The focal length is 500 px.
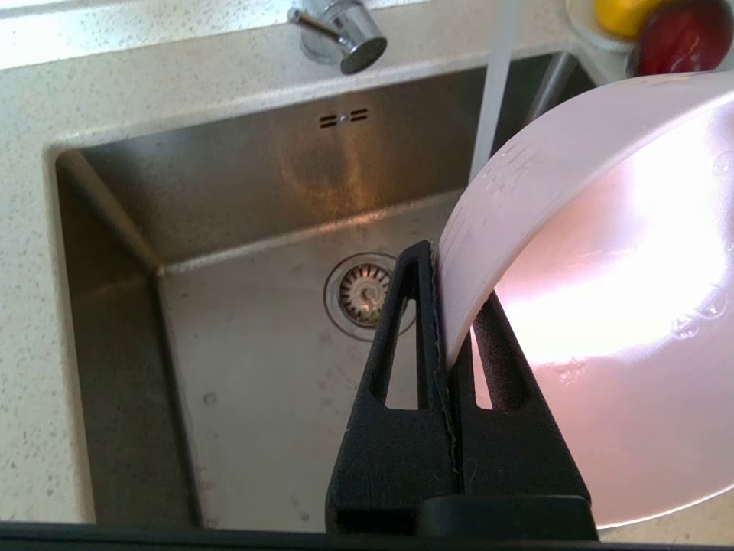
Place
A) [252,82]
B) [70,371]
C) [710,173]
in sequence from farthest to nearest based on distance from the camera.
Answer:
[252,82], [70,371], [710,173]

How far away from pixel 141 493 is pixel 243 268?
0.273m

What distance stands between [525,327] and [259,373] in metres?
0.425

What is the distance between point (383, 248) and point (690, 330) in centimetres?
45.2

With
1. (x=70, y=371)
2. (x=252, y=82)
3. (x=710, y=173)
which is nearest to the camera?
(x=710, y=173)

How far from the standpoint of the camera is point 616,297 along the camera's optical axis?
0.541ft

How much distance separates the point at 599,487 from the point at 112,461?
0.318m

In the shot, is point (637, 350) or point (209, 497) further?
point (209, 497)

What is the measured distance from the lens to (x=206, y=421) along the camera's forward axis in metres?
0.516

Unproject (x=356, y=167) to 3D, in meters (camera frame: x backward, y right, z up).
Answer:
(-0.530, -0.010, 0.115)

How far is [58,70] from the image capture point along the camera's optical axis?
46.2cm

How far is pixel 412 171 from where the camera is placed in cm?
56.3

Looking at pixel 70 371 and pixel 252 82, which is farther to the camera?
pixel 252 82

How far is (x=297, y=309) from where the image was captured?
22.63 inches

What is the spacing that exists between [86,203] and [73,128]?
62 mm

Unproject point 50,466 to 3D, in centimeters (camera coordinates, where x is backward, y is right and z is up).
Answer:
(-30.1, -19.0, -11.5)

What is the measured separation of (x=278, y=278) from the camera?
23.13 inches

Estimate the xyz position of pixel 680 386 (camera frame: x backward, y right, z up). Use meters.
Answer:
(-0.158, 0.103, -0.036)

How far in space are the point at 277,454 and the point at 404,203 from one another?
321 mm

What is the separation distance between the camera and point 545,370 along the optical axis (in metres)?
0.168

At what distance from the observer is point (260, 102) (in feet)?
1.424

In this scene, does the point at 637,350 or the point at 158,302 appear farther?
the point at 158,302

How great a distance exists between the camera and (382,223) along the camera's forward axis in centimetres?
60.8
